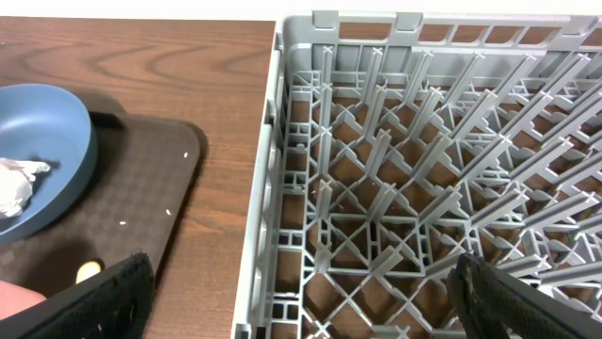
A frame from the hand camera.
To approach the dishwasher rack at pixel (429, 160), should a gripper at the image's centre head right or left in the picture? Right.
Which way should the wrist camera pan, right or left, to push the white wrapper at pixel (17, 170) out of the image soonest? Right.
